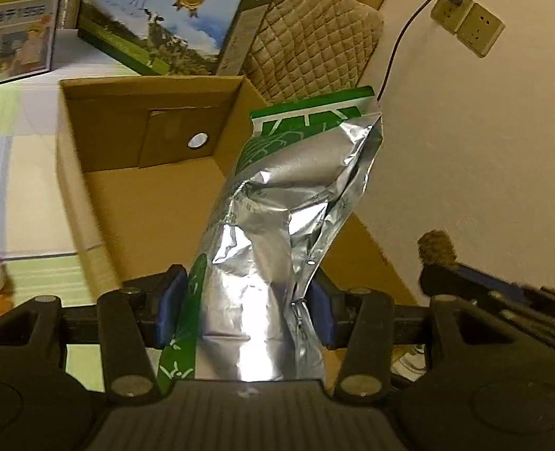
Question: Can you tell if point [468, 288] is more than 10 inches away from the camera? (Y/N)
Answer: N.

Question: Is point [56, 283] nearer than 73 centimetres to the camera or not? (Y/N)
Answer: Y.

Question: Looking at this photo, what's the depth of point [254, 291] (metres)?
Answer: 0.122

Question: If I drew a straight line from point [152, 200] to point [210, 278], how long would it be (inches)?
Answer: 12.9

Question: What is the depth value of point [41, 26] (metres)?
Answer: 0.401

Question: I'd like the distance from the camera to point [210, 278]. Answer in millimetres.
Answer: 124

